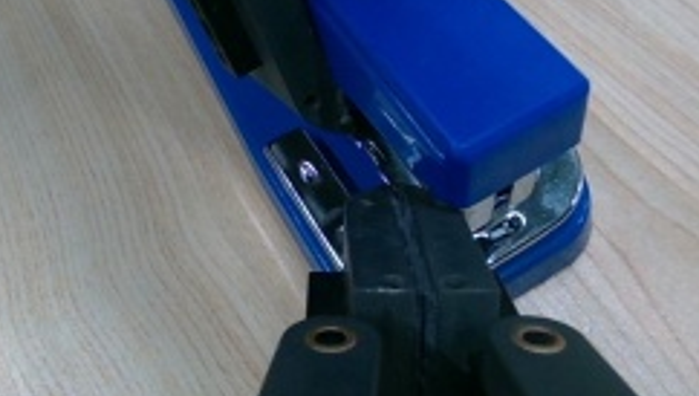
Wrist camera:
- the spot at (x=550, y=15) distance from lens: 163mm
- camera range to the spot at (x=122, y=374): 125mm
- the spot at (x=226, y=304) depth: 131mm
